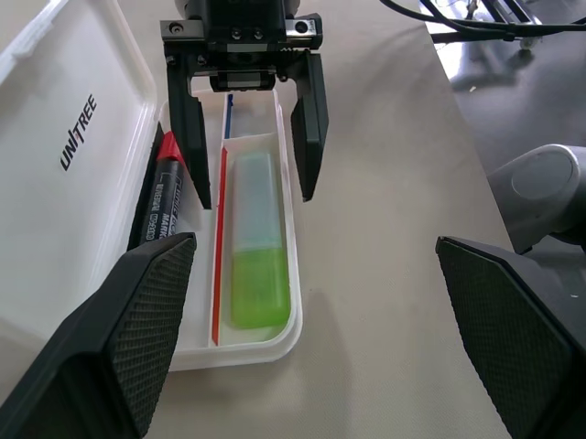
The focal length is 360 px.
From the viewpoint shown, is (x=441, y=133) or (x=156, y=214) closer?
(x=156, y=214)

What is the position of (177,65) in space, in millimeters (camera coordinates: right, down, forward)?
(-54, -74, 168)

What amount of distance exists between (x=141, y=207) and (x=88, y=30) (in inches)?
4.06

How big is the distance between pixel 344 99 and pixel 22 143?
21.2cm

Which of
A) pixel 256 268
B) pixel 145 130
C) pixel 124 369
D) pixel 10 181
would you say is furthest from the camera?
pixel 145 130

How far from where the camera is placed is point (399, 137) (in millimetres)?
249

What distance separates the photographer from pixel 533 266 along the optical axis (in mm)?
74

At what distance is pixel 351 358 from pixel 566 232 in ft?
1.064

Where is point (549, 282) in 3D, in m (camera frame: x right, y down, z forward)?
(0.050, 0.012, 0.069)

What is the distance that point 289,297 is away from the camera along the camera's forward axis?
161 mm

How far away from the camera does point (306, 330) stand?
16.8cm

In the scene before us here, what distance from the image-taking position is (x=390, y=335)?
16.2cm

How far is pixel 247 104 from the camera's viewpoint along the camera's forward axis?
0.909ft

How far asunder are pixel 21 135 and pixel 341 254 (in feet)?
0.500

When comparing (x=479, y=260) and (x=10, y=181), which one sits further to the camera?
(x=10, y=181)

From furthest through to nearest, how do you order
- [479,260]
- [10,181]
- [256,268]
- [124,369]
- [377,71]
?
[377,71]
[256,268]
[10,181]
[479,260]
[124,369]

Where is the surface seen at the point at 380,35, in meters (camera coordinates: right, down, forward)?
(0.082, -0.176, 0.335)

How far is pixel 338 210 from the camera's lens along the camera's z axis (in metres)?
0.214

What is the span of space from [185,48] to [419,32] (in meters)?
0.256

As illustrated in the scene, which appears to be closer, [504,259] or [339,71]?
[504,259]

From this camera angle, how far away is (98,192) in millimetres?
185

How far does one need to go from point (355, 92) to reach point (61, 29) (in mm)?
196

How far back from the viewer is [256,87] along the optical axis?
20.0 centimetres
